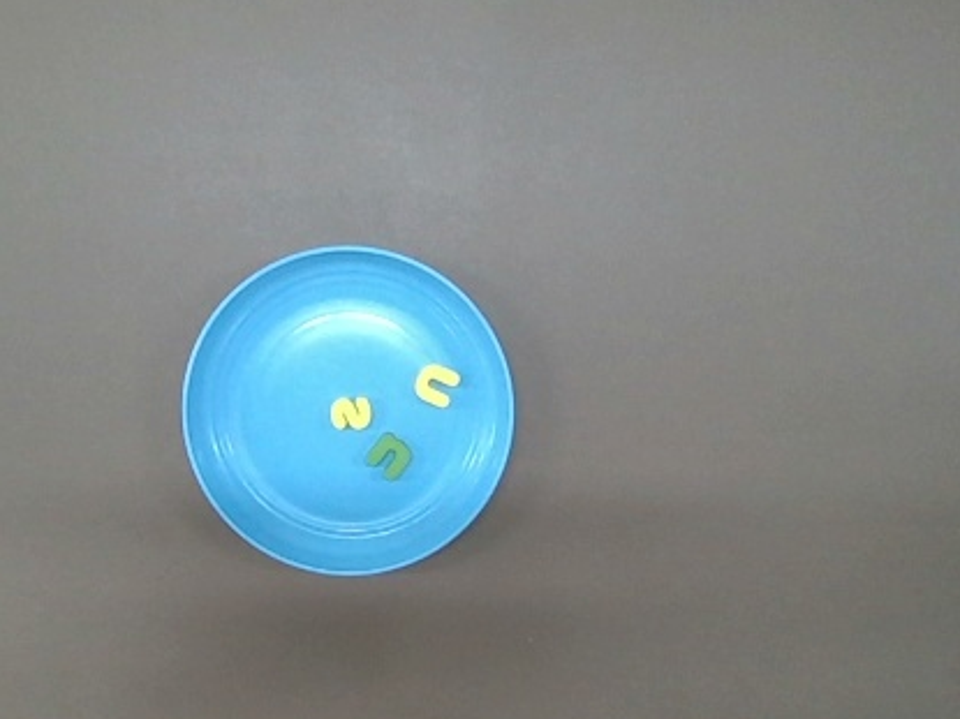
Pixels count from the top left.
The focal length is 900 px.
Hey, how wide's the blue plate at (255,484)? 19.8 cm
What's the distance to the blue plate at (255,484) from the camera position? 55.3 cm
